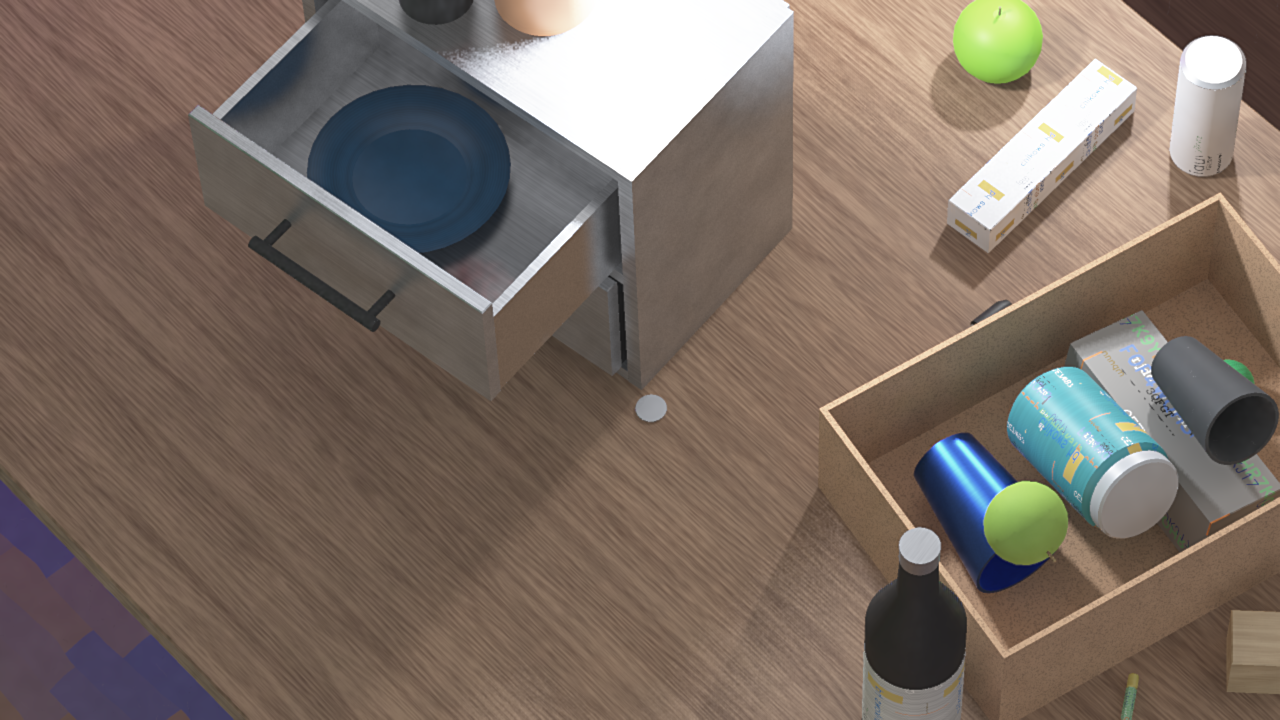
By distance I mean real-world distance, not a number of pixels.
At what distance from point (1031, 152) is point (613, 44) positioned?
17.25 inches

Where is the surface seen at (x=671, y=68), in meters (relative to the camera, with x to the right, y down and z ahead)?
(0.024, -0.224, 3.639)

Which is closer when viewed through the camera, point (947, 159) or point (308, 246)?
point (308, 246)

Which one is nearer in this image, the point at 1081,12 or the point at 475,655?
the point at 475,655

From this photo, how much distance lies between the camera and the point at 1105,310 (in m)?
3.823

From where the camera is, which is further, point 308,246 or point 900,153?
point 900,153

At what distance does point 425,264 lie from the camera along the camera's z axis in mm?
3569

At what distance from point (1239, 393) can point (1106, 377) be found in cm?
13.8

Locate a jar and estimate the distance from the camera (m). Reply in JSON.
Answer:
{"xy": [1092, 452], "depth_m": 3.652}

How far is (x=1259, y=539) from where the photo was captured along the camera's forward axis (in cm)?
366.6

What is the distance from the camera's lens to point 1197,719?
3673 millimetres

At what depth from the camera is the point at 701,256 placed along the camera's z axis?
3789 millimetres

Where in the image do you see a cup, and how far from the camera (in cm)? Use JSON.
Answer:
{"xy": [964, 503], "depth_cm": 369.5}

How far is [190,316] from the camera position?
3.891 meters

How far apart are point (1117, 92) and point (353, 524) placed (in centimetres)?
73.8

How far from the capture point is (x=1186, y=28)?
14.894 ft

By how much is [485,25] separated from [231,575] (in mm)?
486

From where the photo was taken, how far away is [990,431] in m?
3.811

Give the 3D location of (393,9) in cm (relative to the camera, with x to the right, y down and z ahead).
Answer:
(-19.1, -27.2, 367.5)
